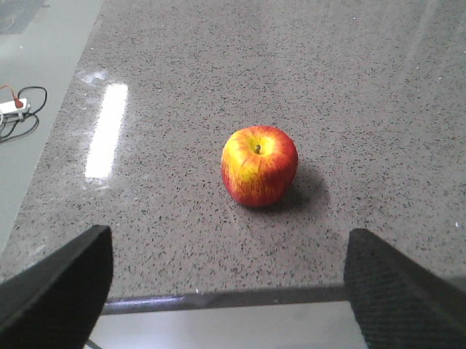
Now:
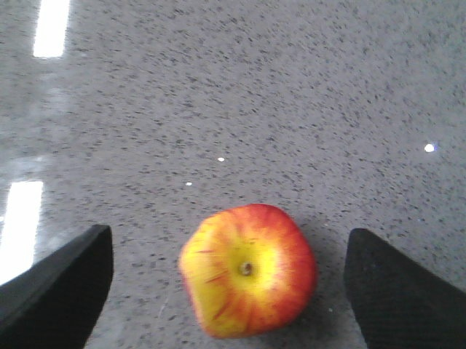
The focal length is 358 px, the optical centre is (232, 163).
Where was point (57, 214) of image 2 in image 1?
[146, 163]
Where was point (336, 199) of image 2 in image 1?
[316, 151]
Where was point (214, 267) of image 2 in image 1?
[240, 144]
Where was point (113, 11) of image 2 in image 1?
[177, 71]
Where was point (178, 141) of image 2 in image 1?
[217, 127]
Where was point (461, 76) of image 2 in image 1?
[395, 89]
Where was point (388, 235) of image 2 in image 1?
[352, 167]
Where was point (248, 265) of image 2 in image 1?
[258, 146]
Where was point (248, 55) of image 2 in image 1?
[258, 86]
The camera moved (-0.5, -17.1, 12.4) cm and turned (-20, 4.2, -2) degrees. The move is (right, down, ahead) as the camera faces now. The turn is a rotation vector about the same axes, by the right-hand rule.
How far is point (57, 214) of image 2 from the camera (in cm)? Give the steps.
Same point in image 1: (146, 163)
Lens distortion: small
Corrected for the turn = (146, 163) rotated by (20, -4.2, 2) degrees = (113, 27)
Shift in y = 27 - 214 = -187 px
Pixels from centre = 27 - 163 = -136 px
Depth = (focal length · move down - pixels from centre · move ahead) / shift = (358 · (-17.1) - (-136) · 12.4) / (-187) = (-6121.8 - (-1686.4)) / (-187) = -4435.4 / (-187) = 23.7 cm
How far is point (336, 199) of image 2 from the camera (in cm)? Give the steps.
Same point in image 1: (316, 151)
Lens distortion: small
Corrected for the turn = (316, 151) rotated by (20, -4.2, 2) degrees = (296, 23)
Shift in y = 23 - 199 = -176 px
Pixels from centre = 23 - 163 = -140 px
Depth = (focal length · move down - pixels from centre · move ahead) / shift = (358 · (-17.1) - (-140) · 12.4) / (-176) = (-6121.8 - (-1736)) / (-176) = -4385.8 / (-176) = 24.9 cm
